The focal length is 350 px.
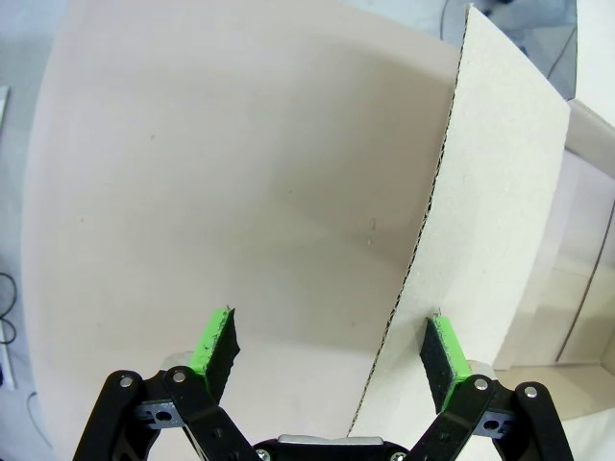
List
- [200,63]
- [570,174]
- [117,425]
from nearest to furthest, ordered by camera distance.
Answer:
[117,425]
[200,63]
[570,174]

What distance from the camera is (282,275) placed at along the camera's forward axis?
0.29 m

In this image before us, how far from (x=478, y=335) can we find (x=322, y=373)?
188 millimetres

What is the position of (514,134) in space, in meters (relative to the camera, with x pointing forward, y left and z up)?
(0.128, -0.090, 0.044)

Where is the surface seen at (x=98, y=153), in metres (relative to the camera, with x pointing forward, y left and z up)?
(0.251, 0.176, 0.069)

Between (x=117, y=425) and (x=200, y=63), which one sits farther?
(x=200, y=63)

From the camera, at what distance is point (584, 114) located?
0.571 ft

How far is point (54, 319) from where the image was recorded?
0.28 meters

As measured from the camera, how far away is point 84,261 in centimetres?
27.0

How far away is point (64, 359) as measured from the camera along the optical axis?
11.39 inches

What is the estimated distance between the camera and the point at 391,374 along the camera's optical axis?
0.469ft

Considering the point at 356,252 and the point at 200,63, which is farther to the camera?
the point at 356,252

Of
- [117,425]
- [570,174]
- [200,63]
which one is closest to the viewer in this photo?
[117,425]

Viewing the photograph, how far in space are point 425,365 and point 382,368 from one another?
0.060ft

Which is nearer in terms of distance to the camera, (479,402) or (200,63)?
(479,402)

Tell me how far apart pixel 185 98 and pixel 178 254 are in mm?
128

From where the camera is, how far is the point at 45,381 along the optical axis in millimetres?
294

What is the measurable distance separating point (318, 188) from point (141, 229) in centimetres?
15.0

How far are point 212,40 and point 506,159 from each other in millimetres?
229

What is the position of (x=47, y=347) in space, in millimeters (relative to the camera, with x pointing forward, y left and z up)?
(285, 278, -119)

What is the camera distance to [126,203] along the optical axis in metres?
0.26

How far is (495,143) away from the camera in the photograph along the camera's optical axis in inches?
4.95

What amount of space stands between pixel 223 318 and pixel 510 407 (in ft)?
0.34
